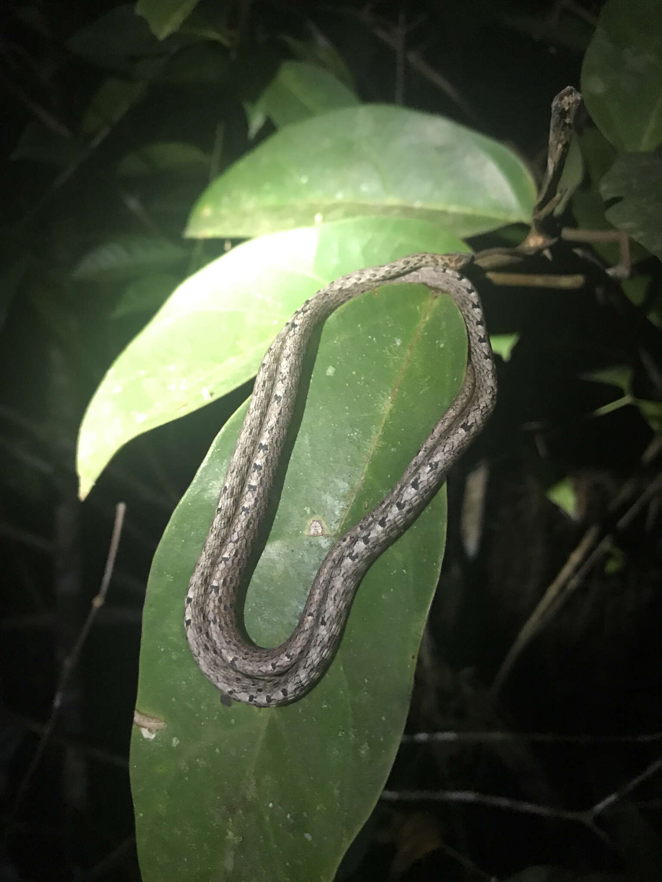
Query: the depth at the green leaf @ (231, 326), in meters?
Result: 0.156 m
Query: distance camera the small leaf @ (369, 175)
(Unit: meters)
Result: 0.174 m
